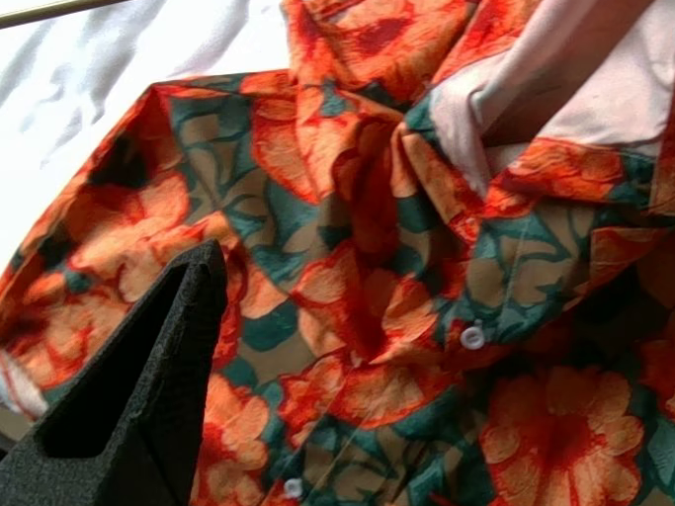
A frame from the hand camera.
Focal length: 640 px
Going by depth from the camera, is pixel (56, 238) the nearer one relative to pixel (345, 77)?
No
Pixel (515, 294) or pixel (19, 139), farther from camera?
Pixel (19, 139)
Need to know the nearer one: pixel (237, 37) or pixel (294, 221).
Pixel (294, 221)
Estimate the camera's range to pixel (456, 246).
About 37.7 centimetres
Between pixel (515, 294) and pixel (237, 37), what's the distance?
About 28.3 centimetres
